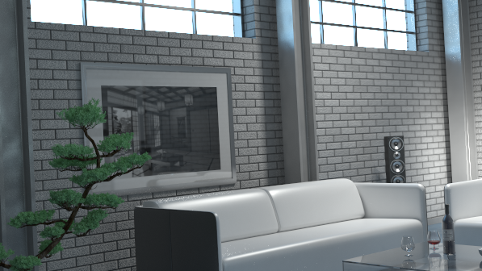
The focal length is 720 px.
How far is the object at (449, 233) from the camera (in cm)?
451.7
